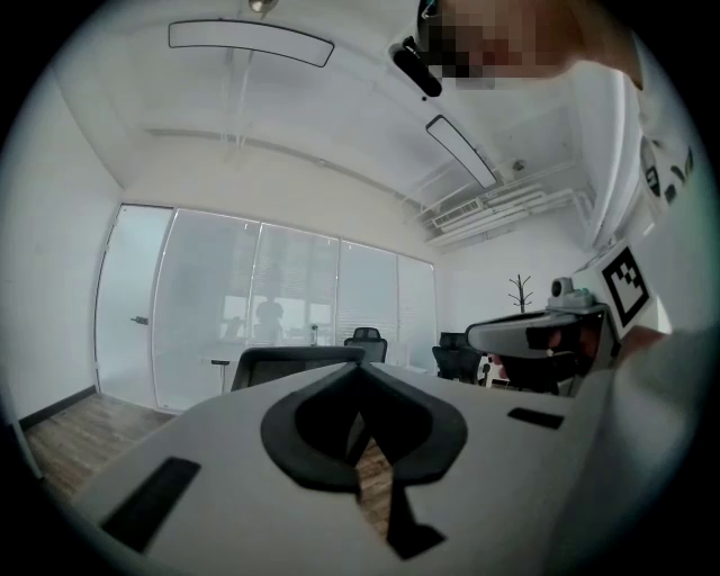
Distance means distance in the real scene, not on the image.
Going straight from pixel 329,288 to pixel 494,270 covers 285.1 cm.
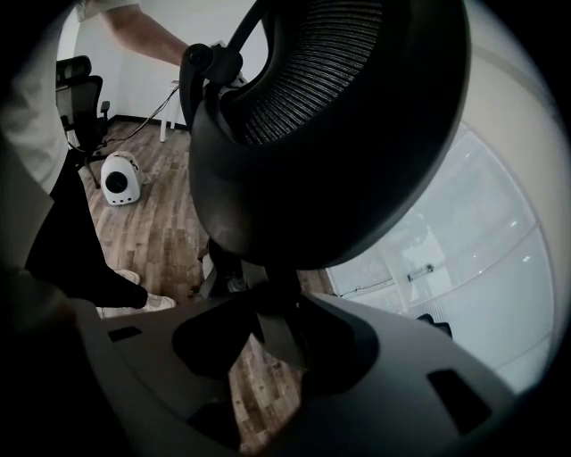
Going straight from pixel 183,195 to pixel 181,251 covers 60.6 cm.
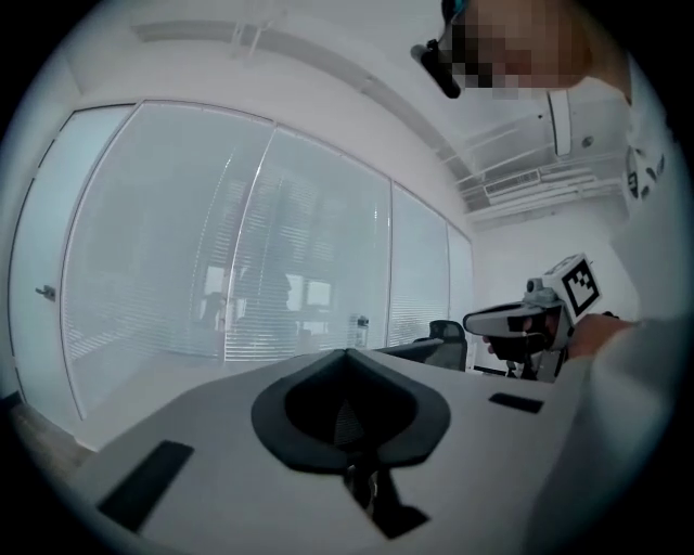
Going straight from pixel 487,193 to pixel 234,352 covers 339.4 cm.
